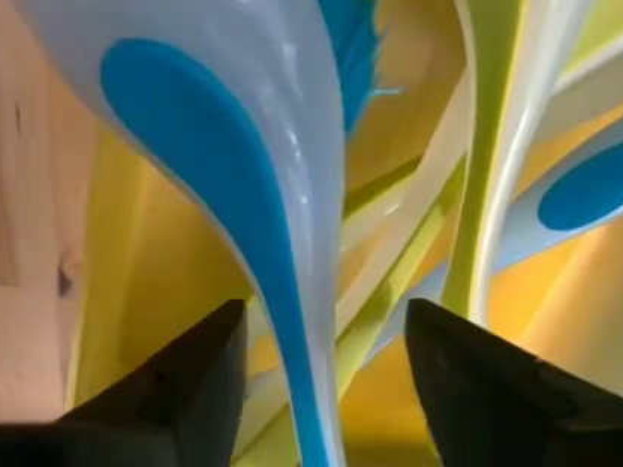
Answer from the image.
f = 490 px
1. Looking at this photo, what's the depth of the blue-and-white brush handle located at (x=235, y=189) (m)? A rough figure will do.
0.08 meters.
2. Tell me how far into the scene point (x=589, y=297) sits, measured from the camera. (Unit: m) A rough figure will do.
0.19 meters.
3. Estimate how far point (x=589, y=297) lies from the blue-and-white brush handle located at (x=235, y=189) in the physical scene. (Unit: m) A rough figure will do.
0.17 meters.
4. Give an estimate of the distance between point (x=484, y=348) and point (x=508, y=104). (Unit: m) A rough figure will do.
0.05 meters.
5. Who is nearer to the camera, point (x=500, y=280) or point (x=508, y=104)?
Point (x=508, y=104).
6. Which of the two, point (x=96, y=340) or point (x=484, y=348), is further from the camera?
Point (x=96, y=340).
